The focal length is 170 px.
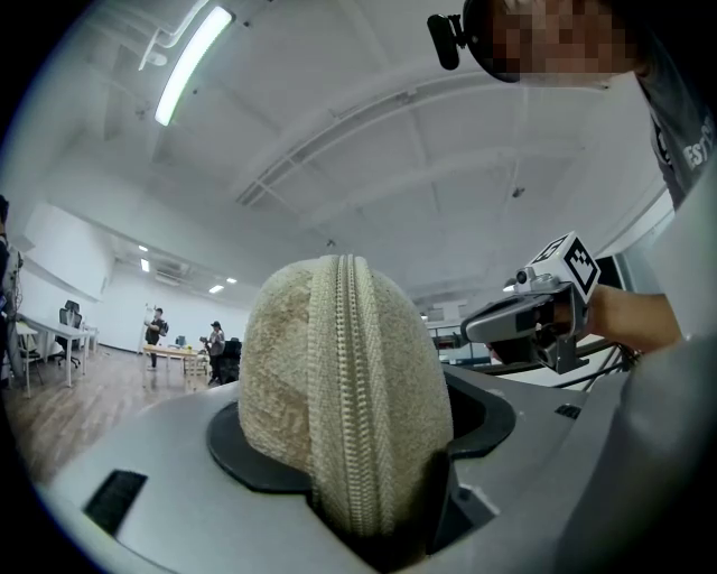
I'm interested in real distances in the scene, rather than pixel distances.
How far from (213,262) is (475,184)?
4.607m

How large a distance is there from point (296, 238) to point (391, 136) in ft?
8.801

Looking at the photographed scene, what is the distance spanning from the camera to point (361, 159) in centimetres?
213.5

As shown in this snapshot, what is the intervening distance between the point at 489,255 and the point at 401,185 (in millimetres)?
4053

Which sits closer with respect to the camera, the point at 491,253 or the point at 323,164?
the point at 323,164

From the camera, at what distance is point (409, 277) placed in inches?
241.20

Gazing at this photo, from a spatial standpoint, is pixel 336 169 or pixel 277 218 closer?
pixel 336 169

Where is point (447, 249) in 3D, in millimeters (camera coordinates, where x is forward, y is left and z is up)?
(4523, -2463, 1039)

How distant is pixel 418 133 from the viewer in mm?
1731

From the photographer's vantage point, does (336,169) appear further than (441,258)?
No

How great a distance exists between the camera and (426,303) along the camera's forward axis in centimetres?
699.4

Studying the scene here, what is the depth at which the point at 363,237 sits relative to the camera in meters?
4.097

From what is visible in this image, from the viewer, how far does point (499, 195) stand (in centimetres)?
265.7

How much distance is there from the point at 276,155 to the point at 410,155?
1859 millimetres

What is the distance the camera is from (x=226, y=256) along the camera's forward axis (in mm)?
2233

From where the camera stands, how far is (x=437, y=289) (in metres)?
6.597

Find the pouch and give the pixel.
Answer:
(335, 392)

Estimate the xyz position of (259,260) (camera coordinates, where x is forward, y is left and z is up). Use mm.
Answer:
(2753, 1847, 446)
